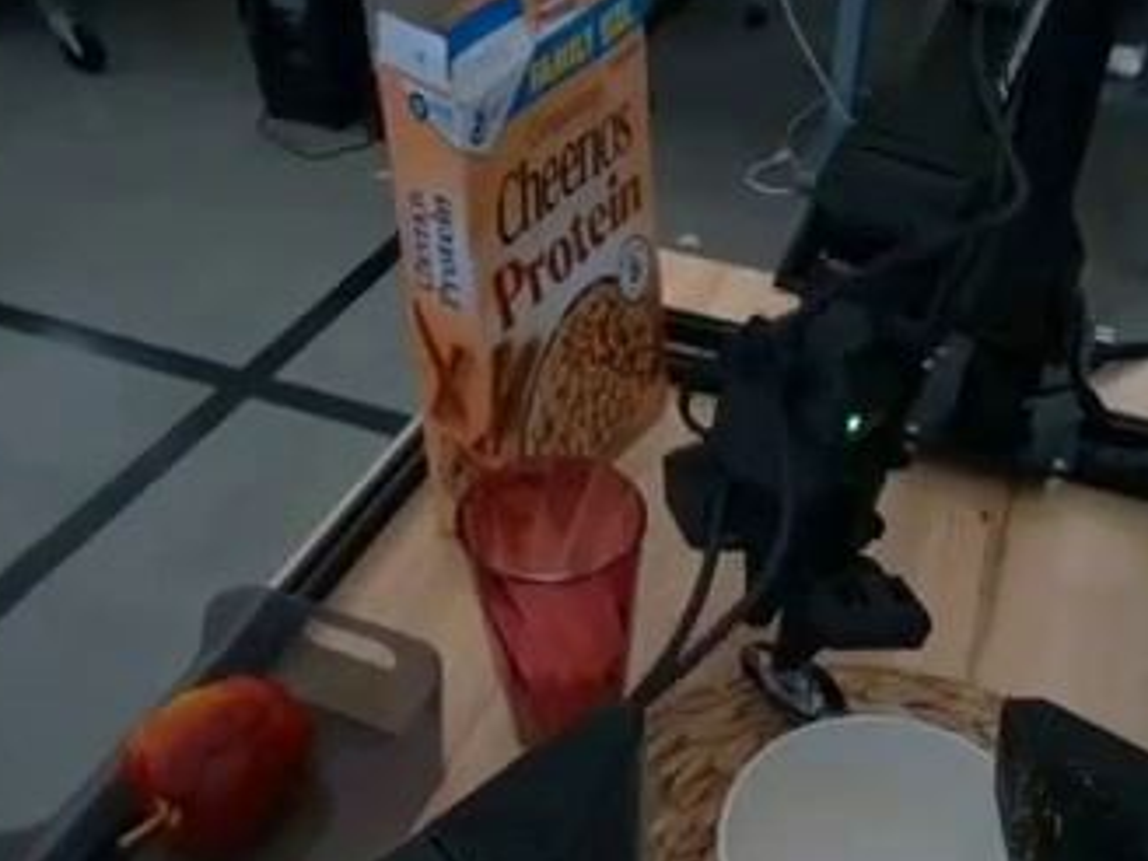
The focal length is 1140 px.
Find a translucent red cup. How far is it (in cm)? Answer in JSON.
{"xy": [547, 512], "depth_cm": 58.0}
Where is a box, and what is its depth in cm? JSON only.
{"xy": [509, 15], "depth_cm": 54.5}
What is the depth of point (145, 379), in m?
2.322
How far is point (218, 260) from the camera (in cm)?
266.8
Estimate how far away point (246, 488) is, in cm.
209.8
